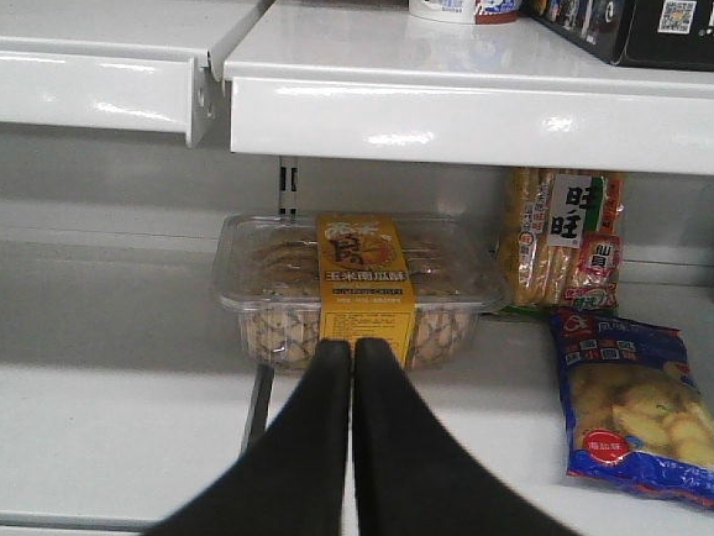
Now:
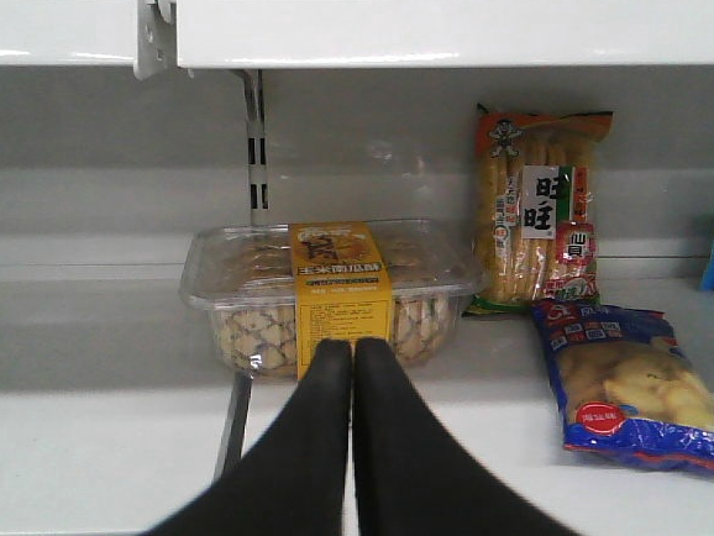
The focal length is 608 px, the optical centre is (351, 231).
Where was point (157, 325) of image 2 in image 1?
[185, 302]
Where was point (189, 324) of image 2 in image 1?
[216, 303]
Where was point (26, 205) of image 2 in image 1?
[62, 173]
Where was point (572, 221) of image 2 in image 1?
[599, 232]
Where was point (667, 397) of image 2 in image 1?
[673, 429]
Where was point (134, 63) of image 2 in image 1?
[186, 130]
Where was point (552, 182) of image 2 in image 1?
[584, 191]
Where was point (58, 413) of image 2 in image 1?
[93, 391]
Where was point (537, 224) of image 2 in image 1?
[564, 232]
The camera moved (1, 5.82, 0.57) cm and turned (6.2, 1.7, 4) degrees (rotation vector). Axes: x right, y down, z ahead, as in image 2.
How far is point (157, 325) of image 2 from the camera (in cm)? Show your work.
Match in image 1: (185, 302)
Lens distortion: small
Corrected for the turn = (185, 302) rotated by (-6.2, -1.7, -4) degrees = (170, 383)
Shift in y = 383 - 325 = 58 px
Pixels from centre = 383 - 231 = 152 px
Depth = (focal length * move down - pixels from centre * move ahead) / shift = (608 * 5.82 - 152 * 0.57) / 58 = (3538.56 - 86.64) / 58 = 3451.92 / 58 = 59.5 cm
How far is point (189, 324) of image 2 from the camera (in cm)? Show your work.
Match in image 1: (216, 303)
Lens distortion: small
Corrected for the turn = (216, 303) rotated by (-6.2, -1.7, -4) degrees = (202, 382)
Shift in y = 382 - 324 = 58 px
Pixels from centre = 382 - 231 = 151 px
Depth = (focal length * move down - pixels from centre * move ahead) / shift = (608 * 5.82 - 151 * 0.57) / 58 = (3538.56 - 86.07) / 58 = 3452.49 / 58 = 59.5 cm
